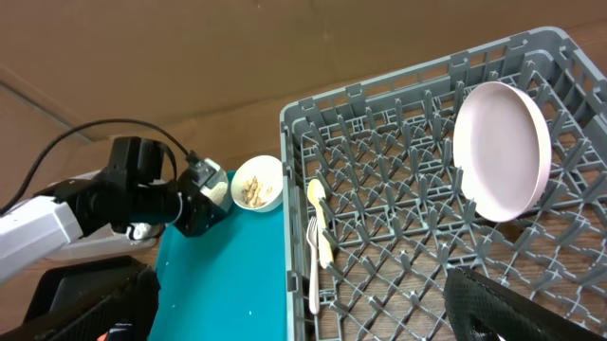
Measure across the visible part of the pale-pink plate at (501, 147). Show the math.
True size ≈ 17.8 cm
Edges: (499, 82), (506, 221)
Apparent size = √((506 − 499)² + (221 − 82)²) = 139 px
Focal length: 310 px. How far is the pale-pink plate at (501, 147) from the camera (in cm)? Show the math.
Distance = focal length × true size ÷ apparent size = 310 × 17.8 ÷ 139 = 39.7 cm
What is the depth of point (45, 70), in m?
0.78
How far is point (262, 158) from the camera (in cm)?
64.7
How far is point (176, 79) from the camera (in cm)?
77.1
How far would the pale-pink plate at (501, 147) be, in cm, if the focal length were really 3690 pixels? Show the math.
Distance = focal length × true size ÷ apparent size = 3690 × 17.8 ÷ 139 = 472.5 cm
